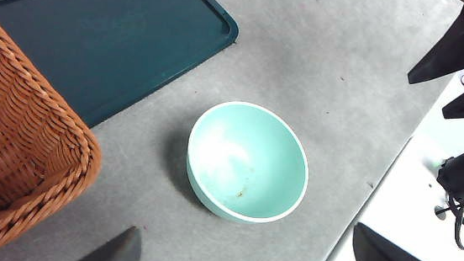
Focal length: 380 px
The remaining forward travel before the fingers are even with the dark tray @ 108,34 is 32 cm.
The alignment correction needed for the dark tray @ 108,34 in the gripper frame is 15 cm left and 4 cm up.
